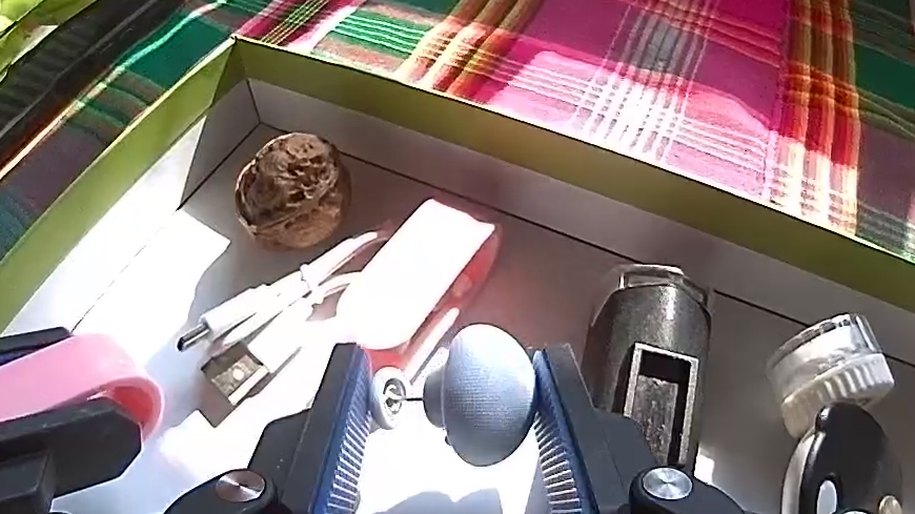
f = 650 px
Counting pixel columns from the left edge, does the walnut come after the middle column?
[A] no
[B] yes
A
In pixel coordinates with the origin at the top-left and y increasing downward, which has the larger y value: the walnut or the dark metal cylinder near column 649, row 335?
[A] the walnut
[B] the dark metal cylinder
B
Comparing closeness to the camera, which of these claims is a mistake: the grey ball is nearer or the walnut is nearer?
[A] the grey ball is nearer
[B] the walnut is nearer
B
Would choosing the walnut be an error if the request was for whichever of the walnut and the dark metal cylinder near column 649, row 335 is further left in the image?
[A] no
[B] yes
A
Reading the photo left to right like a line of English text, do you come to the dark metal cylinder near column 649, row 335 after or before the photo's centre?
[A] after
[B] before
A
If the grey ball gets picked up only if it is not closer to the camera than the walnut, does the grey ball get picked up?
[A] yes
[B] no
B
